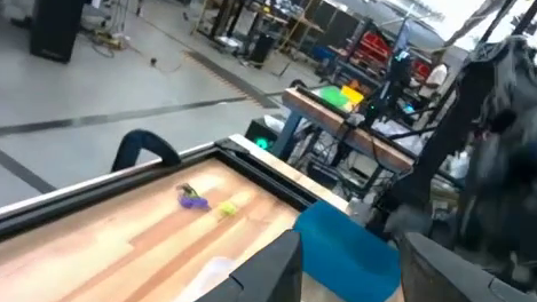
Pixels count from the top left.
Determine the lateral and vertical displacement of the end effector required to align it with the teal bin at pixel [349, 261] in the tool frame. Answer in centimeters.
right by 3.1; down by 23.5

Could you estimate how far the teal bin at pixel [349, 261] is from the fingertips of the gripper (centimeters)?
44.5

